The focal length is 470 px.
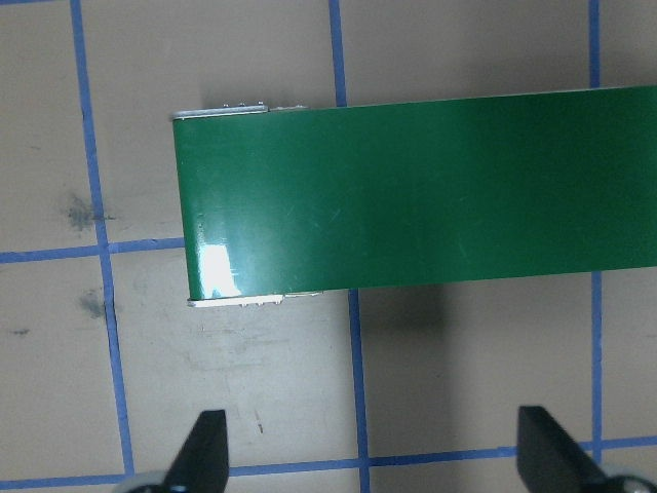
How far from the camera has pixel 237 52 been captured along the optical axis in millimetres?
447

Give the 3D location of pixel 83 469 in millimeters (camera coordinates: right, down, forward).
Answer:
(-257, 232, 484)

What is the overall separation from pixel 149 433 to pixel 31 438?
0.398 ft

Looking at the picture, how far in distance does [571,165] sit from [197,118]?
1.015 feet

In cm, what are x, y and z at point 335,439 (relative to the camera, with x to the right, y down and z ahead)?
(0.1, 19.9, 48.3)

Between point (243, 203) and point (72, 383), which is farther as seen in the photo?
point (72, 383)

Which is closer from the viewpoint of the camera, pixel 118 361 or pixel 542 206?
pixel 542 206

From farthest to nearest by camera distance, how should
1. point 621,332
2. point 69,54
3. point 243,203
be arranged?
point 621,332 → point 69,54 → point 243,203

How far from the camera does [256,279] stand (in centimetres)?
39.7

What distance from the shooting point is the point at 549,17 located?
1.461 feet

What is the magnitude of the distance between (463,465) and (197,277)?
330 millimetres

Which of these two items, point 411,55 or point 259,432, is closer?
point 411,55

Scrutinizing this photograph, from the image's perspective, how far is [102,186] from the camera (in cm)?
45.8

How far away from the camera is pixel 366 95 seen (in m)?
0.45

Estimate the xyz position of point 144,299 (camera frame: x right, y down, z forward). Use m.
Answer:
(-0.188, 0.055, 0.468)

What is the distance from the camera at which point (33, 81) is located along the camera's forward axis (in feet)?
1.47

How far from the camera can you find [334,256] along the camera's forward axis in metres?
0.40

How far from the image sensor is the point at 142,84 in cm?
44.9

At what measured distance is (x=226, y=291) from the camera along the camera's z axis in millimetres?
397

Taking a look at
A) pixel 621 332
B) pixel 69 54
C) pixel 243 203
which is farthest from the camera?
pixel 621 332

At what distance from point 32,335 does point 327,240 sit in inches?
12.56

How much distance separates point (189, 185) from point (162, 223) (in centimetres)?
9.0

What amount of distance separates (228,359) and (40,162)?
263 millimetres
